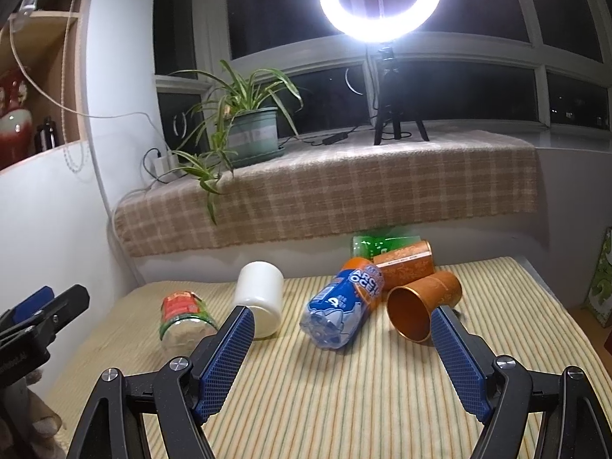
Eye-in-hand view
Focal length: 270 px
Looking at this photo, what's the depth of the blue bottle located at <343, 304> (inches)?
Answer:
11.9 inches
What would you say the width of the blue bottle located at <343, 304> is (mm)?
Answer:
63 millimetres
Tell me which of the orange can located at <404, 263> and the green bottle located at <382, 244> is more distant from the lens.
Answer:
the green bottle
